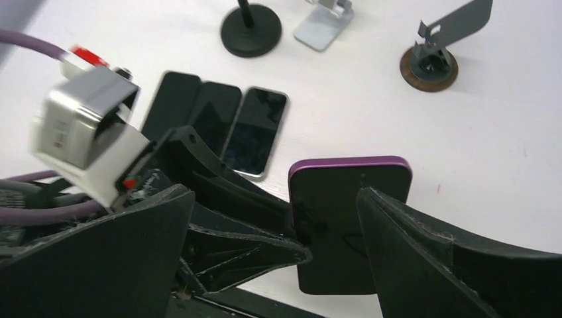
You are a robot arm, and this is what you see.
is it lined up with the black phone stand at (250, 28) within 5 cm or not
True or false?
false
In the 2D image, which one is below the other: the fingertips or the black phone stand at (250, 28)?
the fingertips
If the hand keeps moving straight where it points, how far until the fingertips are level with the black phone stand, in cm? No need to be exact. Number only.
42
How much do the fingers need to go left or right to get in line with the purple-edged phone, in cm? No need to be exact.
3 right
